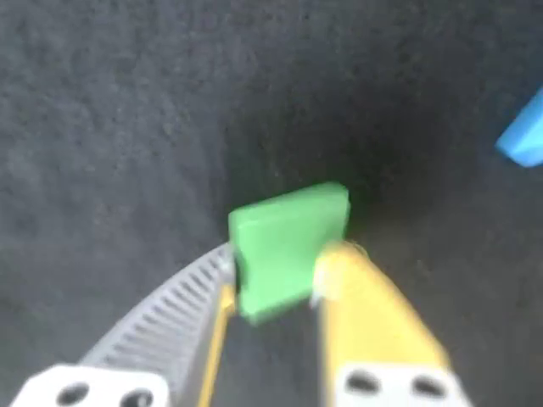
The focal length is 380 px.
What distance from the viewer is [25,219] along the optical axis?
10.7cm

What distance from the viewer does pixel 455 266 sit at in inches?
5.03

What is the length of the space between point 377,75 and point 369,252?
0.055 metres

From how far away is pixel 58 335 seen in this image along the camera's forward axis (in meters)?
0.133

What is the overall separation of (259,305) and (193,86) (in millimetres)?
67

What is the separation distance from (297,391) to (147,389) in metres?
0.106

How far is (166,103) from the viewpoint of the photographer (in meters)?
0.094

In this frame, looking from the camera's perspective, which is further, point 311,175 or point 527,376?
point 527,376

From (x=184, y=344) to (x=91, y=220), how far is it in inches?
1.83

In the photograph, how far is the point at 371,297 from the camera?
100mm

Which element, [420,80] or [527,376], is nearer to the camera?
[420,80]

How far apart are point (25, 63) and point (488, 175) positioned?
122 millimetres

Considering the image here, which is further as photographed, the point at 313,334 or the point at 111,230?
the point at 313,334

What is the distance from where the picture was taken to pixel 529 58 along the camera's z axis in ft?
0.299

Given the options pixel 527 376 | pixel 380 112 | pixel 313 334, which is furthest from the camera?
pixel 527 376

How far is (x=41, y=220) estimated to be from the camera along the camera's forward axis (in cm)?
10.7

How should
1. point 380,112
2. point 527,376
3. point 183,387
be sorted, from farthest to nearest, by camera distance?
point 527,376
point 380,112
point 183,387

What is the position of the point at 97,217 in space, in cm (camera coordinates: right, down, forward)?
(-4.6, 0.5, 10.8)

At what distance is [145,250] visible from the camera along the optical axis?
0.116 meters

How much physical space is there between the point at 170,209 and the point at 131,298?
0.038 meters

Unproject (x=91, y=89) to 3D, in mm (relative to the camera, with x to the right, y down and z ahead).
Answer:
(-40, -26, 91)

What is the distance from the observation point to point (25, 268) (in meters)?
0.117

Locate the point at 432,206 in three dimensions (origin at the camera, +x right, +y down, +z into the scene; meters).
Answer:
(0.050, 0.002, 0.113)
